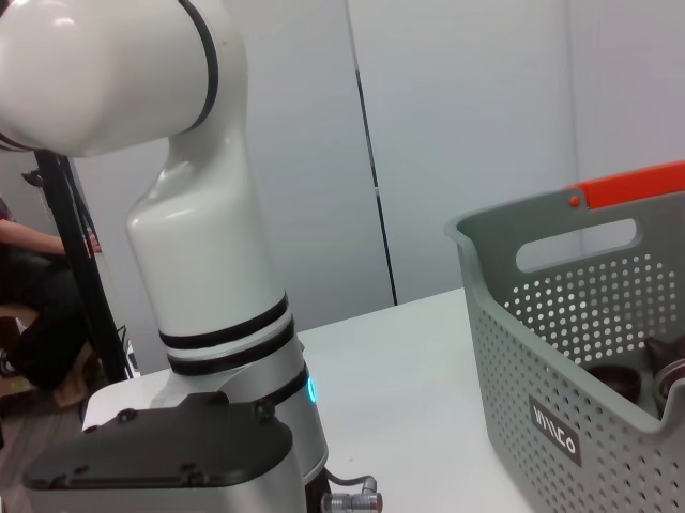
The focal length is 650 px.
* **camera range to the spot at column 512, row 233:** 52.7 cm
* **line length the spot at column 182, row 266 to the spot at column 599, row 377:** 40.8 cm
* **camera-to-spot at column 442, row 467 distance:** 53.1 cm
